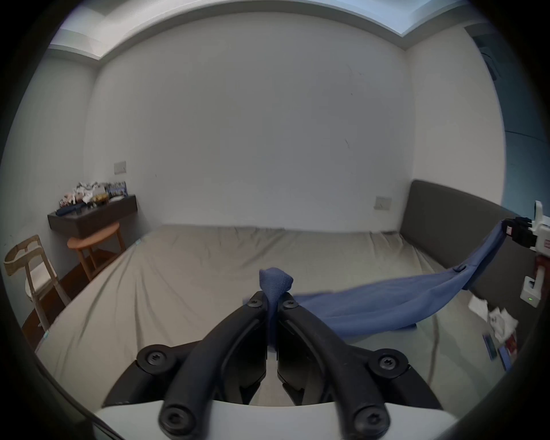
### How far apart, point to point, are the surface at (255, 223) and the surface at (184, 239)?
Approximately 19.2in.

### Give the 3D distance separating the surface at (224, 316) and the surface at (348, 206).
Approximately 41.1in.

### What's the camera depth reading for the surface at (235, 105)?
Approximately 33.7in.

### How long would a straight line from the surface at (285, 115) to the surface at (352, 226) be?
Approximately 36.3in.

